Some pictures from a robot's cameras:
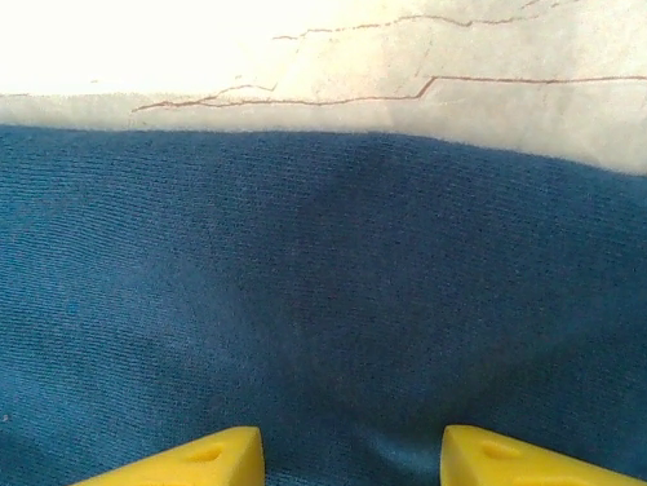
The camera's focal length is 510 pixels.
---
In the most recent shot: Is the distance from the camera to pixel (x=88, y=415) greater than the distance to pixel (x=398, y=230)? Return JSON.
{"value": true}
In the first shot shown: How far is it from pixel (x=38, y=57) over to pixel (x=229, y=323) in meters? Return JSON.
{"value_m": 0.058}
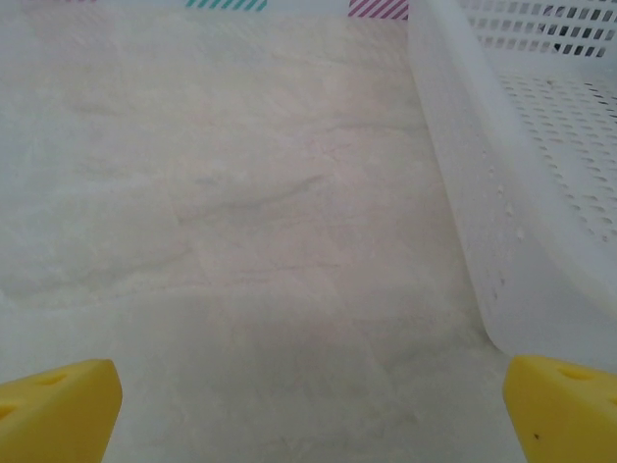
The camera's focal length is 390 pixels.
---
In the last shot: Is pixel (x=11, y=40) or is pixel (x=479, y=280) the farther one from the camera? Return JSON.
{"value": "pixel (x=11, y=40)"}
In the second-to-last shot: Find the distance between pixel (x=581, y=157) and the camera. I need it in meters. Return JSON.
{"value_m": 0.074}
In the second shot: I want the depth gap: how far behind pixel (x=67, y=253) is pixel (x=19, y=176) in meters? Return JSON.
{"value_m": 0.033}
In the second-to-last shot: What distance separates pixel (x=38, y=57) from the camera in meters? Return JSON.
{"value_m": 0.092}
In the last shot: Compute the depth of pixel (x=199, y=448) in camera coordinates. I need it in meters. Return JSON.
{"value_m": 0.152}
